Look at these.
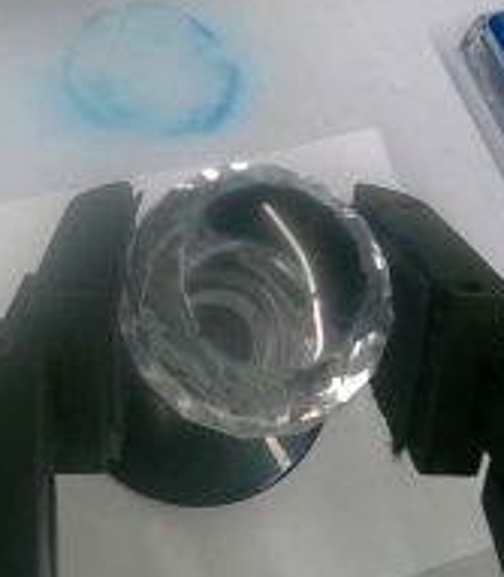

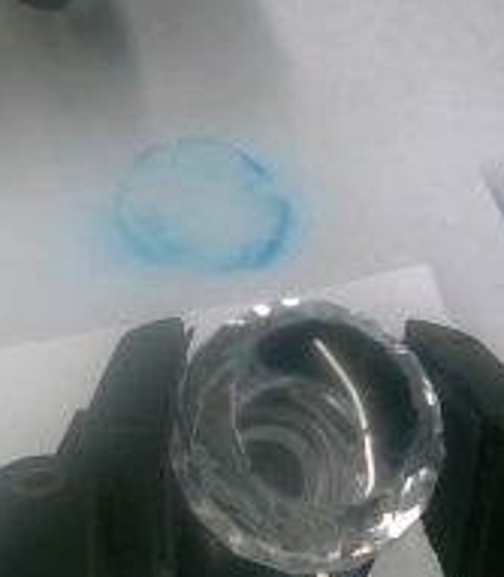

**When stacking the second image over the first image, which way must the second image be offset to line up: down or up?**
Up

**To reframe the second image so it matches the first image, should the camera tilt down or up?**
Down

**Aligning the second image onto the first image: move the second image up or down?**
Up

